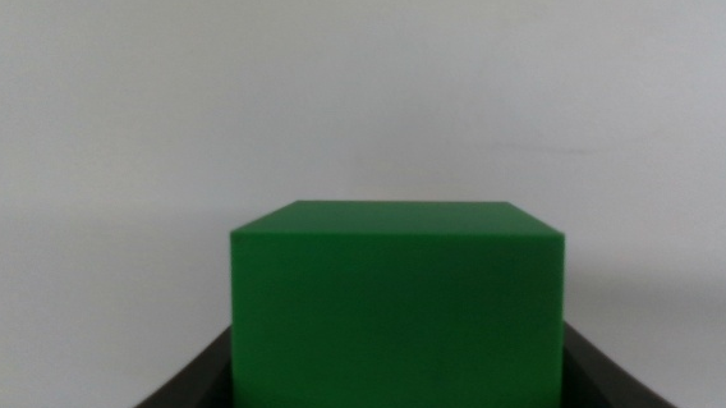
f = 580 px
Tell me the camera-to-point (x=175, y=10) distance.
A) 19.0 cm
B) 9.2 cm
A

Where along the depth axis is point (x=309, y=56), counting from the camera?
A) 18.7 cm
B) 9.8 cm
A

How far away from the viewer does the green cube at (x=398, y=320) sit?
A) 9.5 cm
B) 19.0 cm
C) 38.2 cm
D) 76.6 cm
A

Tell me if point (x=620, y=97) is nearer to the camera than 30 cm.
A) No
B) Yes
B

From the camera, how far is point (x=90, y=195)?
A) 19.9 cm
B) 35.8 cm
A

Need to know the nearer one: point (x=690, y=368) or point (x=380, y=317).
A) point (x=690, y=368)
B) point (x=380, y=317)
B

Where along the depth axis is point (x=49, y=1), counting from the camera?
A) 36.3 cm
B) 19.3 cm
B

